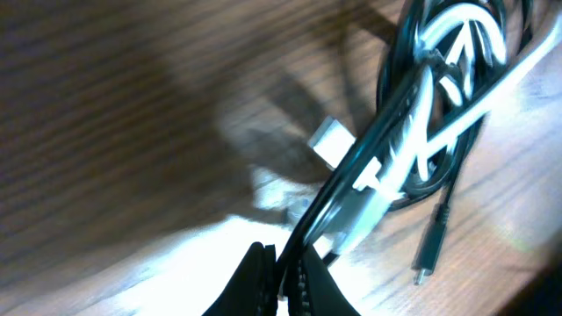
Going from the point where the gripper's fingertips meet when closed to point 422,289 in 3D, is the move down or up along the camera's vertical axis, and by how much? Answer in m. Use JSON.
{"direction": "down", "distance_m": 0.046}

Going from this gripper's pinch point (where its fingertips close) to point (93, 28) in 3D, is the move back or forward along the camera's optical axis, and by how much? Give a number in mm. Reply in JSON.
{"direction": "back", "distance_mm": 18}

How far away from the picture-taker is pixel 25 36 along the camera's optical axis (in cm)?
7.2

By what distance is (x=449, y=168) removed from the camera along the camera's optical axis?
13.7cm

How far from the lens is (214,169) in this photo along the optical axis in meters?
0.101

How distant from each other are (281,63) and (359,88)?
3.6 cm

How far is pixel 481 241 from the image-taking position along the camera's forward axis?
0.185 m

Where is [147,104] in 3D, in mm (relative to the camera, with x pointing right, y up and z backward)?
(-42, 17, -87)

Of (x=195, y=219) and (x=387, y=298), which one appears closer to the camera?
(x=195, y=219)

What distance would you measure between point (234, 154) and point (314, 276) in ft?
0.168

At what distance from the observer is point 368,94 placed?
0.119 meters

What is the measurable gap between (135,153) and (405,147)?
3.60 inches

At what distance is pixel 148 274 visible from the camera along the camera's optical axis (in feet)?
0.332

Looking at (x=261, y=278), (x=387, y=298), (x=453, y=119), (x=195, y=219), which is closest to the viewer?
(x=261, y=278)

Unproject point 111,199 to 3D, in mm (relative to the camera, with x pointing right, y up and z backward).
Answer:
(-55, -13, -90)

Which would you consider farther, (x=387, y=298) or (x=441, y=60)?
(x=387, y=298)

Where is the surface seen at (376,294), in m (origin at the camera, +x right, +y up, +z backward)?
(0.051, -0.075, -0.155)

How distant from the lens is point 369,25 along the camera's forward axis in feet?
0.365

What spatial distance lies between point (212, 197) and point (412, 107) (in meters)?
0.078

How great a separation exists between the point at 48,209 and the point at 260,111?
0.072 meters

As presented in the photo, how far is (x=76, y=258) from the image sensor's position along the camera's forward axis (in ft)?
0.297

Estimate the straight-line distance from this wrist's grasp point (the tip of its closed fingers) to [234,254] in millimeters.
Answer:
26

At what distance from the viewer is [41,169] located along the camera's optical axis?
81 mm

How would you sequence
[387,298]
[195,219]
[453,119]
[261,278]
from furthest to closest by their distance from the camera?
1. [387,298]
2. [453,119]
3. [195,219]
4. [261,278]

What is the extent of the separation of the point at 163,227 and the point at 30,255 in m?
0.038

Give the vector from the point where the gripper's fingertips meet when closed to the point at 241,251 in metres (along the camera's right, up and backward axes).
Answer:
(-0.016, -0.004, -0.019)

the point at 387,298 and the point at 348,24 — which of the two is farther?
the point at 387,298
